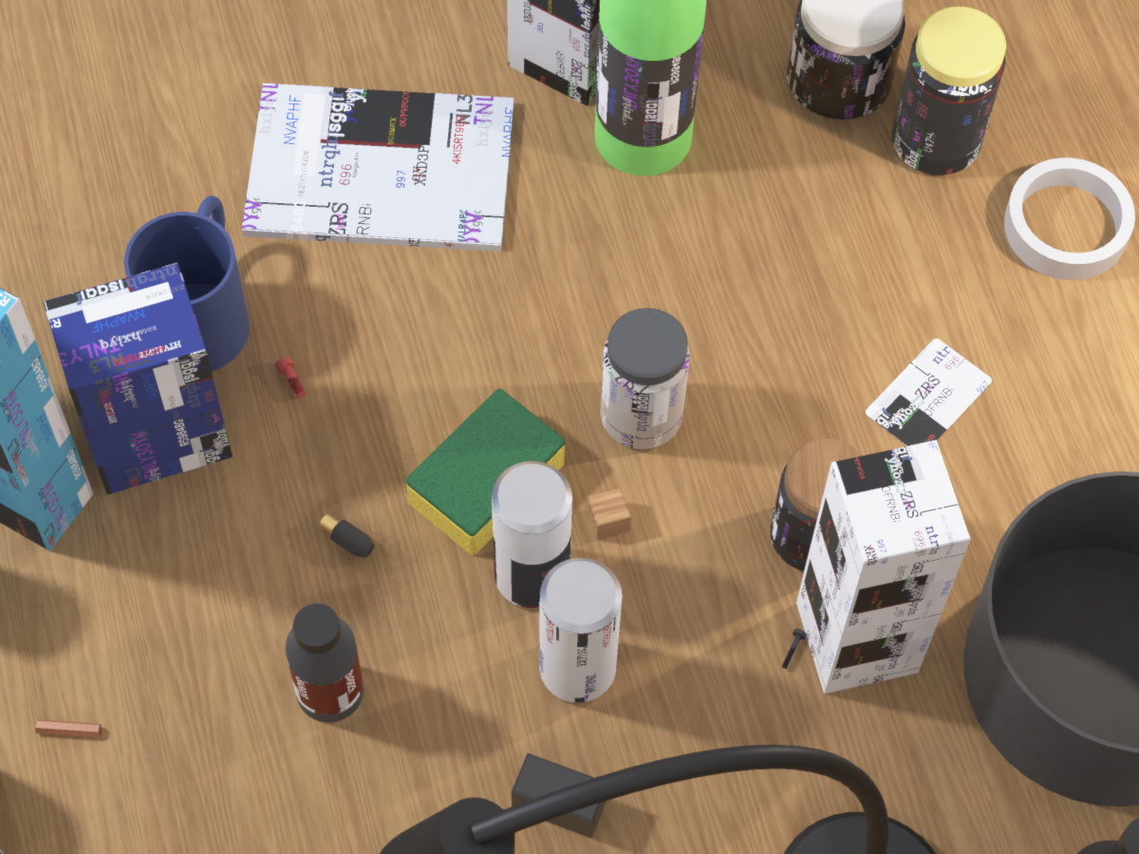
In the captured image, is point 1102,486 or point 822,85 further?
point 822,85

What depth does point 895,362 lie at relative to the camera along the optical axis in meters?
1.776

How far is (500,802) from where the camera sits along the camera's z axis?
5.302 feet

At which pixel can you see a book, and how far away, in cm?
(380, 167), 183.6 cm

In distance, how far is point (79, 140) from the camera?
6.089ft

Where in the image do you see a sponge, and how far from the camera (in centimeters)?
(476,466), 168.9 centimeters

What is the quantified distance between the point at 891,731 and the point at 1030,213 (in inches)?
17.38

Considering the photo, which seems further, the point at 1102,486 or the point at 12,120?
the point at 12,120

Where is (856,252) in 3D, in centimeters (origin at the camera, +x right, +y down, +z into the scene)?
(21.8, -13.2, 181.9)

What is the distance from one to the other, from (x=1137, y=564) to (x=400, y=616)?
524mm

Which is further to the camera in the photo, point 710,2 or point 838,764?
point 710,2

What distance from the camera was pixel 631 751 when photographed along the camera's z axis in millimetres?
1634

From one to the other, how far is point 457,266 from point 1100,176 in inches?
19.49

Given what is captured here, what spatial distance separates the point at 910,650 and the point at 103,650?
0.556 meters

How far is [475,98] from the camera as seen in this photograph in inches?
73.51

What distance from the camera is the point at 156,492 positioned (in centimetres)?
171.8

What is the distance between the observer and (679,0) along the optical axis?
1.673 metres

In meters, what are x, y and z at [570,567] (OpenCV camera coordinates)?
(0.001, 0.091, 1.550)

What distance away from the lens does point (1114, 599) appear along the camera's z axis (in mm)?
1686
